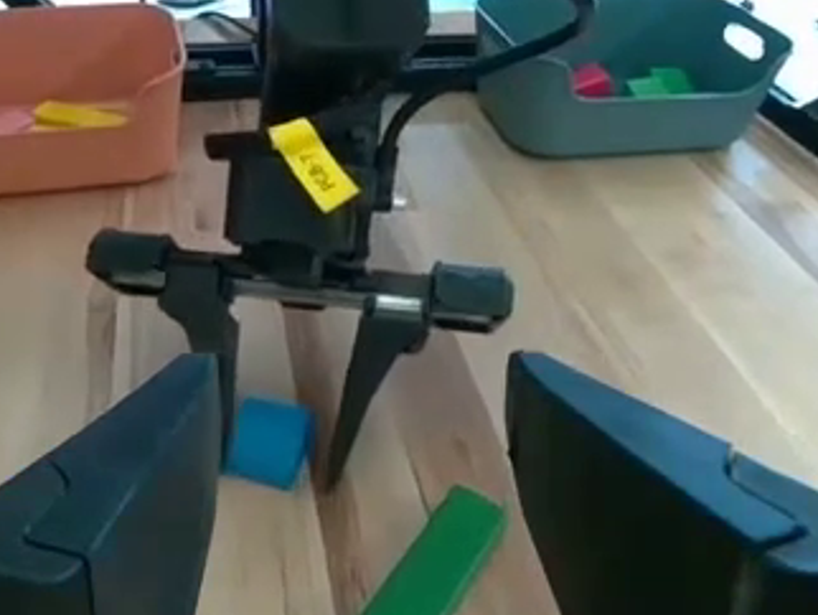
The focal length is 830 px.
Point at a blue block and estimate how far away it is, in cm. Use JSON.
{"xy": [270, 440], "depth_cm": 35.0}
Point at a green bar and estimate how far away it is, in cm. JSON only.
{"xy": [412, 608], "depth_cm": 29.1}
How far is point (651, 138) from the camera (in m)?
0.579
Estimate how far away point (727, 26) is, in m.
0.630
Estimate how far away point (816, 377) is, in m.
0.410
